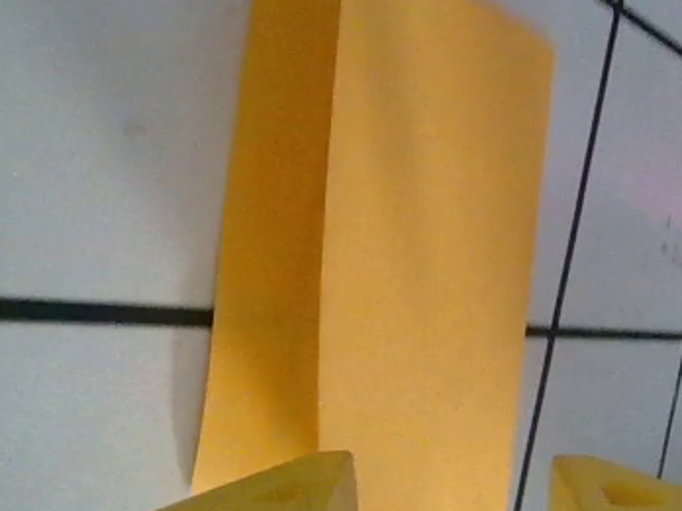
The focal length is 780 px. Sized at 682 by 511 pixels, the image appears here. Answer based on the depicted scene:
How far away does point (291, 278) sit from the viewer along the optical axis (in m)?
0.159

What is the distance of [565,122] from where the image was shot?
214mm

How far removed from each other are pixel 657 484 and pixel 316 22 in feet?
0.353

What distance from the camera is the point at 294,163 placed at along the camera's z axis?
15.5 centimetres

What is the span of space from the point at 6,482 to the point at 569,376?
0.165 m

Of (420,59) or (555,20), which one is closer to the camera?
(420,59)

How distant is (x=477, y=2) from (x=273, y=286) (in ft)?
0.274

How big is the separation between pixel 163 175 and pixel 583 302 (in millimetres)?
149

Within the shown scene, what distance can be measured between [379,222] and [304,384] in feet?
0.125

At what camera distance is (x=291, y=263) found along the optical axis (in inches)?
6.25

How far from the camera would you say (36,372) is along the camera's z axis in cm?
13.0

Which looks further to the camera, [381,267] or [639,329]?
[639,329]

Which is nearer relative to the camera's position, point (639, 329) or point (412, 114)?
point (412, 114)

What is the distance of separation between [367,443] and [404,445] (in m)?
0.013

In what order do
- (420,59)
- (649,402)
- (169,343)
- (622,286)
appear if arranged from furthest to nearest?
(649,402), (622,286), (420,59), (169,343)

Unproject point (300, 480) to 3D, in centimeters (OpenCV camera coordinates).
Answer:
(-0.4, 2.4, 8.4)

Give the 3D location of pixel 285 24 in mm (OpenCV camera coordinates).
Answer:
(-10, -44, 147)

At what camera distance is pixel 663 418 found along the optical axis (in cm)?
29.3

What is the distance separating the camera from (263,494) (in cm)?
8.2

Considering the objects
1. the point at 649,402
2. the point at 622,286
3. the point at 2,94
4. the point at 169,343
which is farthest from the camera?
the point at 649,402

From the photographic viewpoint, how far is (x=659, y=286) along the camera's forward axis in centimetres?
27.1

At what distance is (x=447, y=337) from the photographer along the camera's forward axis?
19.4cm

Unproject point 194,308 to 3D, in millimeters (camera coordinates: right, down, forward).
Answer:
(-26, 9, 147)
